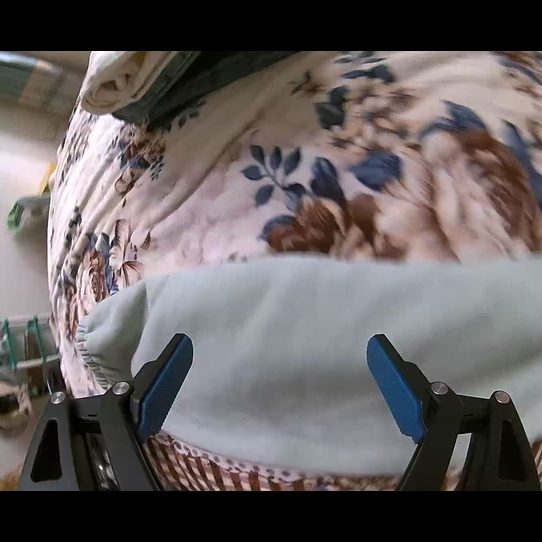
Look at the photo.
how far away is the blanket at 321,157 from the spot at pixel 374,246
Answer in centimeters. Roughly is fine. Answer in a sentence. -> The direct distance between the spot at pixel 374,246 and the blanket at 321,157 works out to 9 centimetres.
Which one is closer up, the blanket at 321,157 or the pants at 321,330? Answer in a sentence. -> Between the blanket at 321,157 and the pants at 321,330, the one more in the foreground is the pants.
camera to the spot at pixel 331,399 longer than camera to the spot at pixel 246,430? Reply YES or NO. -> NO.
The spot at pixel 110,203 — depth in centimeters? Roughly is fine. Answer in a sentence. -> From where the picture was taken, the spot at pixel 110,203 is about 32 centimetres away.
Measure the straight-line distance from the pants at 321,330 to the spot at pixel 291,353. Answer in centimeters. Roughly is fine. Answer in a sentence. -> From the pants at 321,330 to the spot at pixel 291,353 it is 3 centimetres.
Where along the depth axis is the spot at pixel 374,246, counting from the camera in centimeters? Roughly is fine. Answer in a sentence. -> The distance between the camera and the spot at pixel 374,246 comes out to 18 centimetres.
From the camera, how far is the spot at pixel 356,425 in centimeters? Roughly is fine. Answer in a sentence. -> The spot at pixel 356,425 has a depth from the camera of 16 centimetres.
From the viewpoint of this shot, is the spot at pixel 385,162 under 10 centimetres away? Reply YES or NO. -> NO.
